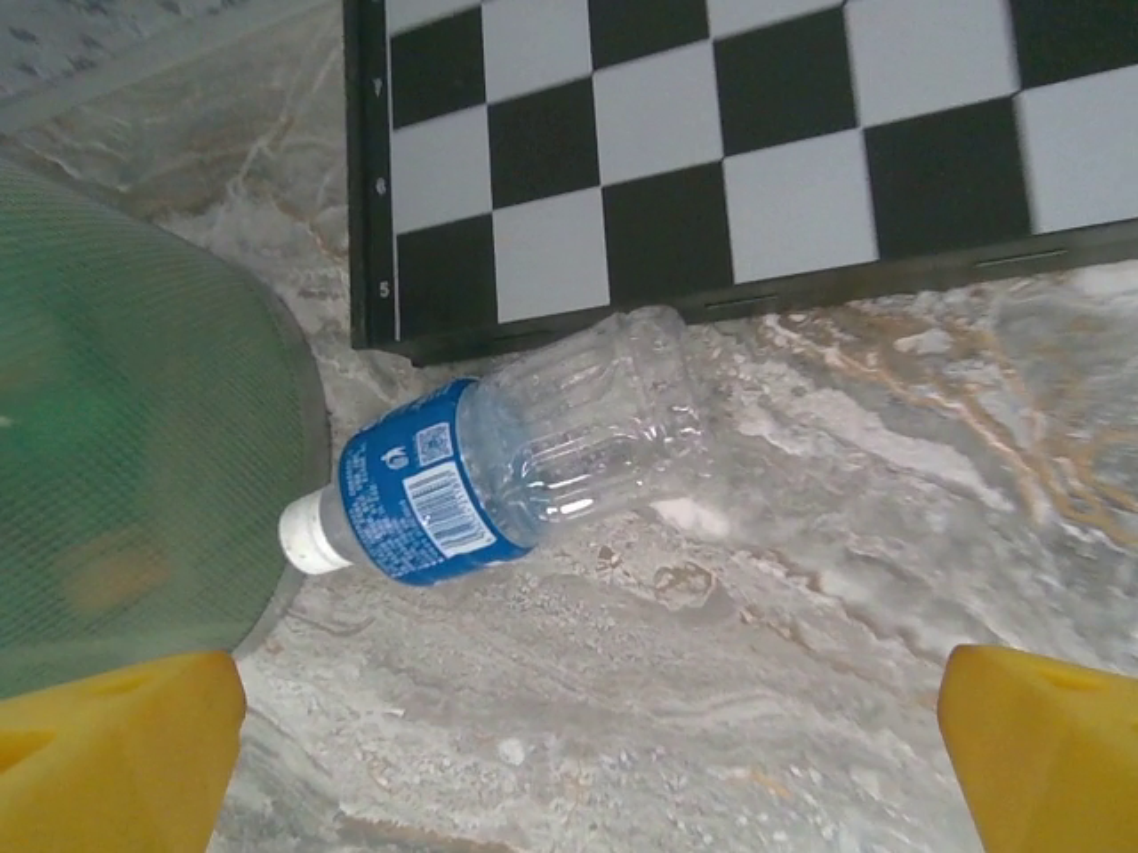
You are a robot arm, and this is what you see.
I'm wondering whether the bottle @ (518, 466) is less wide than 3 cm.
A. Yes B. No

B

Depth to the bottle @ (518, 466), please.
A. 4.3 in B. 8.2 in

B

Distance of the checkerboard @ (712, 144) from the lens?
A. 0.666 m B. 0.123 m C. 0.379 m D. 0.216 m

D

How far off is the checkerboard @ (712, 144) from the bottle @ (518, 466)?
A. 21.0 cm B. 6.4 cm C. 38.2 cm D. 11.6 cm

D

